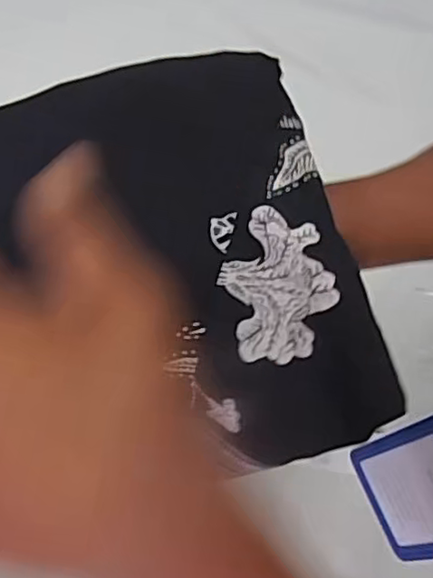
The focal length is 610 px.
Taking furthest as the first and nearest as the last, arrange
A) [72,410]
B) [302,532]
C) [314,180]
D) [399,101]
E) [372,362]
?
[399,101] > [302,532] > [314,180] > [372,362] > [72,410]

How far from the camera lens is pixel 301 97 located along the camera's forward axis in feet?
2.574

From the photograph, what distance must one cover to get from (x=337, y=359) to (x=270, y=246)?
0.064 metres

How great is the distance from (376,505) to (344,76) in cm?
58.6

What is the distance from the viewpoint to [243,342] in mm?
313

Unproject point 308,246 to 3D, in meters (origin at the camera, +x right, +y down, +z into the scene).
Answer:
(0.045, -0.021, 0.307)

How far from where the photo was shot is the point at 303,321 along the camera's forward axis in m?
0.309

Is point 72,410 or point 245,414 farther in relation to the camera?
point 245,414

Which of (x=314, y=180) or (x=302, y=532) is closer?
(x=314, y=180)

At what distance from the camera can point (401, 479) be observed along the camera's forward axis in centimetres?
36.3

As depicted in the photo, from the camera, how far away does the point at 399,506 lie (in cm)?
37.1

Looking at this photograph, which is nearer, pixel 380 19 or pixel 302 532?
pixel 302 532

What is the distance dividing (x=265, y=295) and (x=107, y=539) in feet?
0.578

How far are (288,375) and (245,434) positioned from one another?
0.036 metres

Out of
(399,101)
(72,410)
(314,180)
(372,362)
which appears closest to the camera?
(72,410)

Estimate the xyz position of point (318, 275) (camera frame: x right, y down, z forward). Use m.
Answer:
(0.050, -0.007, 0.303)

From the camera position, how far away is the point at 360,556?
1.887 ft

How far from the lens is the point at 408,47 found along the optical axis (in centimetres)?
81.6

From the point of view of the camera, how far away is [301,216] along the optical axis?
313 mm

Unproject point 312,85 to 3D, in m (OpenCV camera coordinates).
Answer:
(0.124, -0.263, 0.783)

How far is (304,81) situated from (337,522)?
522 mm

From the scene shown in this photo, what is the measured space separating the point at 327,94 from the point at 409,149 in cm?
12.9

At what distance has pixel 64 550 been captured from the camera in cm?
16.0
